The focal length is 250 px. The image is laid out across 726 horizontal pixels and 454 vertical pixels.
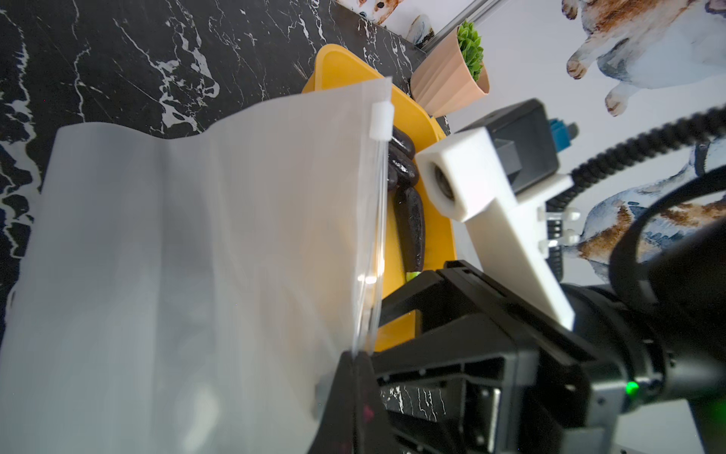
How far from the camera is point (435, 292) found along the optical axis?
13.7 cm

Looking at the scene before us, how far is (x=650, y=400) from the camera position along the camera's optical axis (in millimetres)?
104

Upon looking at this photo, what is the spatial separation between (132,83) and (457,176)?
0.918 feet

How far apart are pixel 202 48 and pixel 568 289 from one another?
14.38 inches

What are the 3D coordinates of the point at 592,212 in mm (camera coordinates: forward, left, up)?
(516, -485, 17)

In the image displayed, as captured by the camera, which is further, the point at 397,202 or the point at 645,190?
the point at 645,190

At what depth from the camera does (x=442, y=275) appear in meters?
0.14

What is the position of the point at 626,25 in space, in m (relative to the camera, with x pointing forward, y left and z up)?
(0.452, -0.485, 0.326)

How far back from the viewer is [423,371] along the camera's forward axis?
0.10 metres

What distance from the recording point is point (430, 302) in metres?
0.14

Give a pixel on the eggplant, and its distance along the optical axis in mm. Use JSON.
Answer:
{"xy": [409, 227], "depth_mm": 388}

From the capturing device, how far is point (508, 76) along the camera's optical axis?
0.58m

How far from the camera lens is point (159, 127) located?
8.83 inches

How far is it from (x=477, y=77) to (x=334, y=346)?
57.5 centimetres

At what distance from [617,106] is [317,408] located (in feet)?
2.24

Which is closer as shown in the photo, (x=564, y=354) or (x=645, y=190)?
(x=564, y=354)

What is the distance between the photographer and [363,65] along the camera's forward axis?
334mm

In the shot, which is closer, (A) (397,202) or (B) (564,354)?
(B) (564,354)
